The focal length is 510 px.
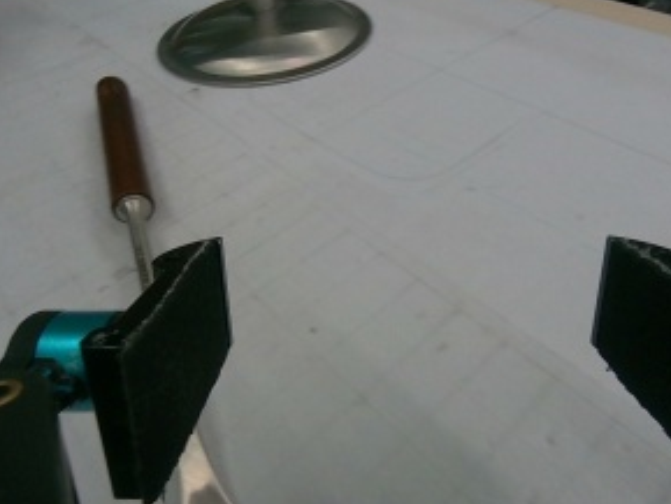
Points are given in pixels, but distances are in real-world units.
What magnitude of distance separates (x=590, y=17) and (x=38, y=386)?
39.4cm

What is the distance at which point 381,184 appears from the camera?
231mm

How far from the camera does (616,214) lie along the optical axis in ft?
0.674

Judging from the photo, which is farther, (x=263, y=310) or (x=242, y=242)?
(x=242, y=242)

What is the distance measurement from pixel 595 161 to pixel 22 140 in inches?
11.79

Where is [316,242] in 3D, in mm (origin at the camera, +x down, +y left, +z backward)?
(-4, 7, -208)

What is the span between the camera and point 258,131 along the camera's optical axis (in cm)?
27.1

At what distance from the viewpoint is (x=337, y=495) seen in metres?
0.140

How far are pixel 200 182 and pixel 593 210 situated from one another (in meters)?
0.178

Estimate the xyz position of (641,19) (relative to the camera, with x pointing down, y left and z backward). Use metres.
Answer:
(-0.160, -0.211, -0.334)

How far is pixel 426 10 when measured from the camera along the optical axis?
36.7cm

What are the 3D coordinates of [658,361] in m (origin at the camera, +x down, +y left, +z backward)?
(0.018, -0.053, -0.081)

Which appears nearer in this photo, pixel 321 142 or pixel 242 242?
pixel 242 242

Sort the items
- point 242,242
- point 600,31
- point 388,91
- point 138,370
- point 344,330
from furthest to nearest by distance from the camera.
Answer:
point 600,31, point 388,91, point 242,242, point 344,330, point 138,370

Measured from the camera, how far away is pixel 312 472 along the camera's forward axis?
14.5cm

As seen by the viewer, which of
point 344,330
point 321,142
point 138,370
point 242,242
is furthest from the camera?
point 321,142

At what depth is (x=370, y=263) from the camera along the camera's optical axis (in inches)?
7.81

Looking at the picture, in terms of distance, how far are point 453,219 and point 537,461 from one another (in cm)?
10.2

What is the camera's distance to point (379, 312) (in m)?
0.181

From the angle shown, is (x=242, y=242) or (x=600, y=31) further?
(x=600, y=31)

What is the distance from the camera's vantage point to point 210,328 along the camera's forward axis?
0.093 m

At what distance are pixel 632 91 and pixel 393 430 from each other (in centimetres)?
23.7

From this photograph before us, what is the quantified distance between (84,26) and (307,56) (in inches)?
7.85
